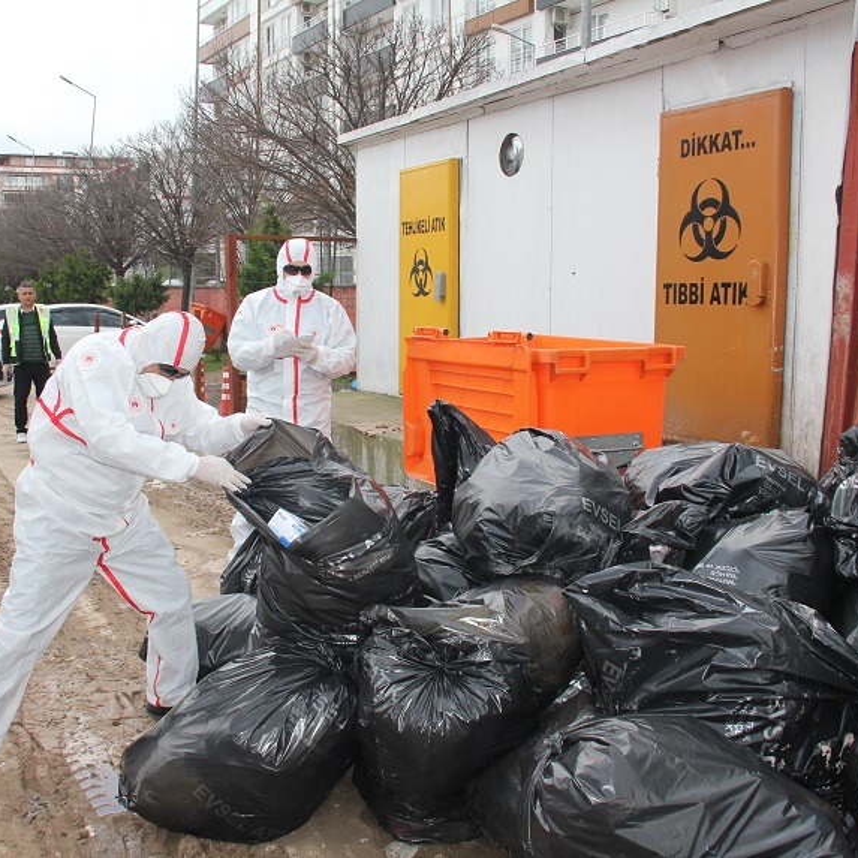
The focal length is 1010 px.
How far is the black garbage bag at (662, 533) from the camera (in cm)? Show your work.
Opposite edges: (620, 531), (704, 531)
Real size ≈ 26.9 cm
Apparent size = 704 − 620 = 84 px
Distance = focal length × real size / apparent size = 1010 × 26.9 / 84 = 323.4 cm
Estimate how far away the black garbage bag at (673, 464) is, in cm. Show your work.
Opposite edges: (636, 507), (719, 442)
Real size ≈ 39.8 cm
Apparent size = √((719 − 636)² + (507 − 442)²) = 105 px
Distance = focal length × real size / apparent size = 1010 × 39.8 / 105 = 382.8 cm
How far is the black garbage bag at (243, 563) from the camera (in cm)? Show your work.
Opposite edges: (252, 531), (242, 594)
Real size ≈ 26.0 cm
Apparent size = √((252 − 242)² + (594 − 531)²) = 64 px
Distance = focal length × real size / apparent size = 1010 × 26.0 / 64 = 410.3 cm
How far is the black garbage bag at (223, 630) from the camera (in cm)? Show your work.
Opposite edges: (205, 598), (205, 676)
Real size ≈ 28.8 cm
Apparent size = 676 − 598 = 78 px
Distance = focal length × real size / apparent size = 1010 × 28.8 / 78 = 372.9 cm
